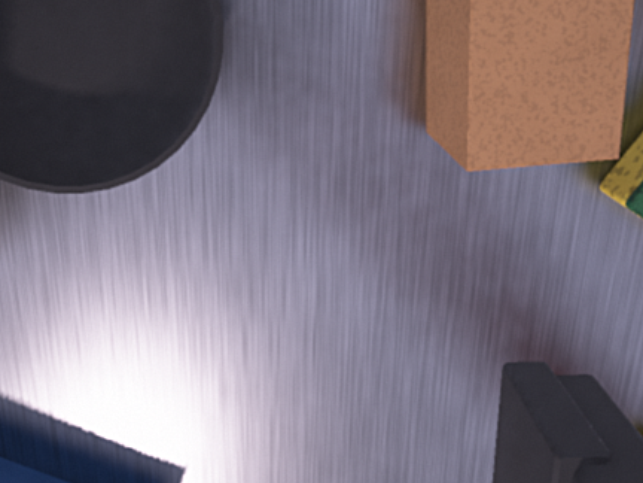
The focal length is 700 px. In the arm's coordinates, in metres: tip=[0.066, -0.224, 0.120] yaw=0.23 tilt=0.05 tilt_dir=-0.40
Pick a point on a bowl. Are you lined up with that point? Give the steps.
Bowl: at (60, 51)
Where the gripper would land: (236, 118)
Gap right in the picture ≈ -0.069 m
Gap up in the picture ≈ 0.031 m
Picture right, in the arm's axes = (cos(yaw), sin(yaw)) = (cos(0.23), sin(0.23)) = (0.974, 0.228)
Picture up, in the arm's axes = (-sin(yaw), cos(yaw)) = (-0.228, 0.974)
Move = gap right * picture right + gap up * picture up = -0.069 * (0.974, 0.228) + 0.031 * (-0.228, 0.974) = (-0.074, 0.014) m
Target = tip + move = (0.066, -0.224) + (-0.074, 0.014) = (-0.008, -0.210) m
Length of the move = sqrt((-0.074)^2 + 0.014^2) = 0.075 m
Lined up (within 0.02 m)? 0.075 >= 0.02, so no
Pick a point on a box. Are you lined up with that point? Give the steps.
Box: at (529, 46)
Where the gripper would land: (236, 118)
Gap right in the picture ≈ 0.099 m
Gap up in the picture ≈ 0.033 m
Picture right, in the arm's axes = (cos(yaw), sin(yaw)) = (cos(0.23), sin(0.23)) = (0.974, 0.228)
Picture up, in the arm's axes = (-sin(yaw), cos(yaw)) = (-0.228, 0.974)
Move = gap right * picture right + gap up * picture up = 0.099 * (0.974, 0.228) + 0.033 * (-0.228, 0.974) = (0.089, 0.055) m
Target = tip + move = (0.066, -0.224) + (0.089, 0.055) = (0.155, -0.169) m
Length of the move = sqrt(0.089^2 + 0.055^2) = 0.105 m
Lined up (within 0.02 m)? 0.105 >= 0.02, so no
